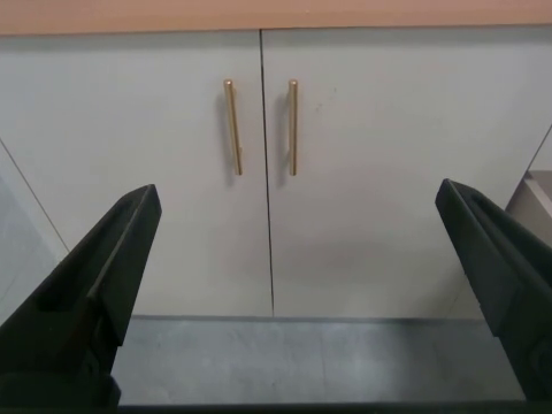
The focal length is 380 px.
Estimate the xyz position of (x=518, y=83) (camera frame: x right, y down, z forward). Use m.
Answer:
(0.314, -0.161, 0.485)

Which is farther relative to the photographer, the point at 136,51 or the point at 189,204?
the point at 189,204

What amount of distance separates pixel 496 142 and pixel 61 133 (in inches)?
25.17

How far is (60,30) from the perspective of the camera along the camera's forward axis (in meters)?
0.435

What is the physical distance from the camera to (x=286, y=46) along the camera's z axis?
0.451 metres

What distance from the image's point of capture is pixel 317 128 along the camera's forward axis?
535 mm

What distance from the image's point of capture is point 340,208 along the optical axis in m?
0.651

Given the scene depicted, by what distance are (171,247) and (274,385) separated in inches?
17.89

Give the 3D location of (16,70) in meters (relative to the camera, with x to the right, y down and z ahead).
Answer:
(-0.335, -0.176, 0.474)

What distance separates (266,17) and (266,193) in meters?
0.279

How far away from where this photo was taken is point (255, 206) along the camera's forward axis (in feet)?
2.122

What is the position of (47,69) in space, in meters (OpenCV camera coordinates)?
(-0.293, -0.176, 0.472)

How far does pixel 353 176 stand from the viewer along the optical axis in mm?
599

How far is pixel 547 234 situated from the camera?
56.4 centimetres

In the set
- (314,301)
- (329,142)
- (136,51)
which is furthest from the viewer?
(314,301)

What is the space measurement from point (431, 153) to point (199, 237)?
0.428 metres

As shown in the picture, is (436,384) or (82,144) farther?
(436,384)

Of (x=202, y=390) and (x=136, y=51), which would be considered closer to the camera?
(x=136, y=51)

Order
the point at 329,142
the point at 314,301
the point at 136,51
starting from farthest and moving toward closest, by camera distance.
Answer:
the point at 314,301 → the point at 329,142 → the point at 136,51

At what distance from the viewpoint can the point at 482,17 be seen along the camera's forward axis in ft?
1.398

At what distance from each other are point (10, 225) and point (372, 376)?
84.9 cm

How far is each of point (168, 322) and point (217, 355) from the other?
0.181 metres

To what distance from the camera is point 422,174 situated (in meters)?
0.595
